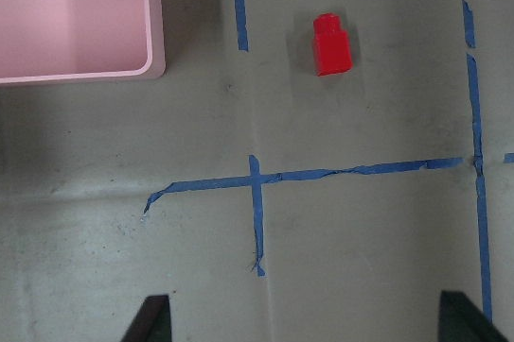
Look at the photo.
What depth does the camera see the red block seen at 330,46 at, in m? 0.426 metres
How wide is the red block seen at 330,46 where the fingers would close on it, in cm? 3.5 centimetres
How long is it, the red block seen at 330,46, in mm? 61 millimetres
